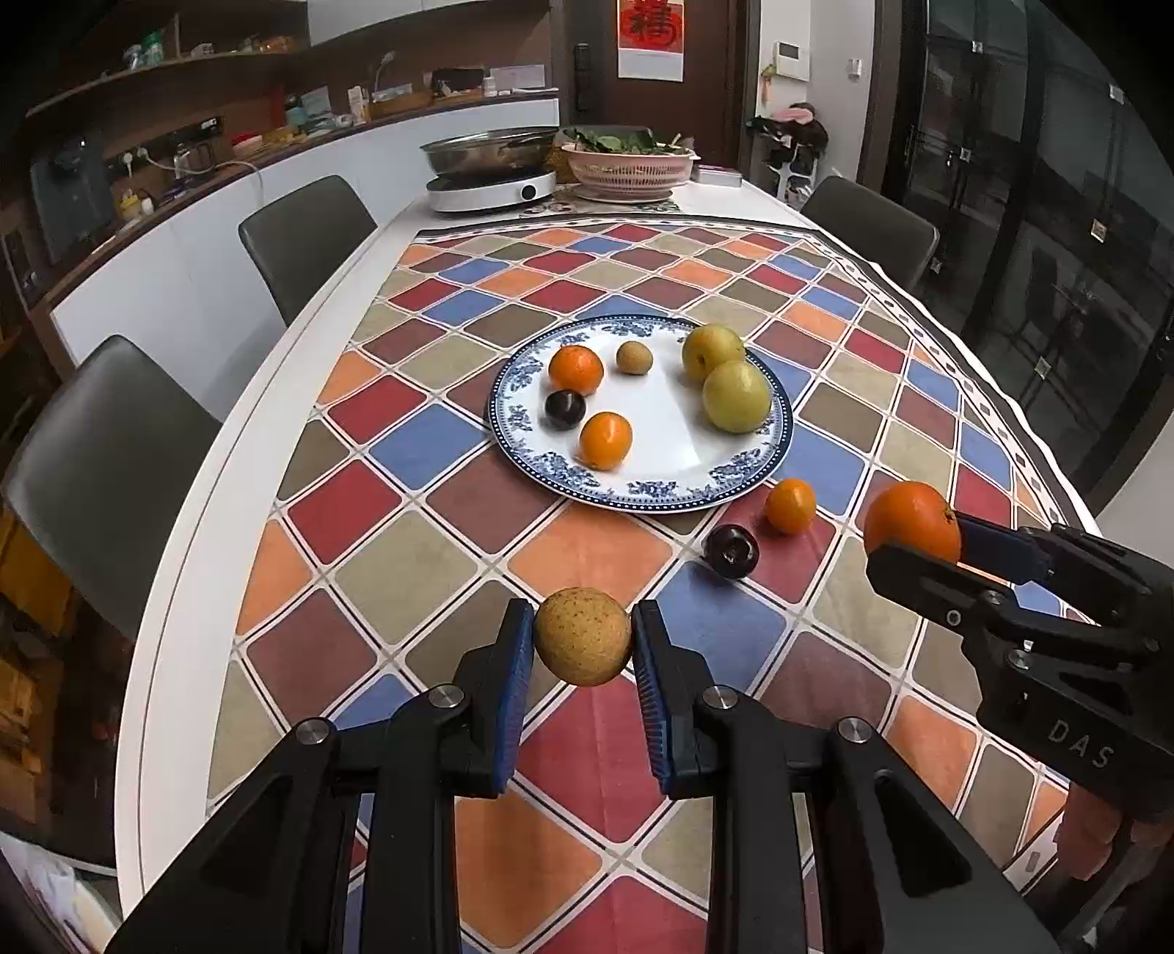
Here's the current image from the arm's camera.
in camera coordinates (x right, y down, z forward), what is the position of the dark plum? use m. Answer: 0.076, 0.027, 0.221
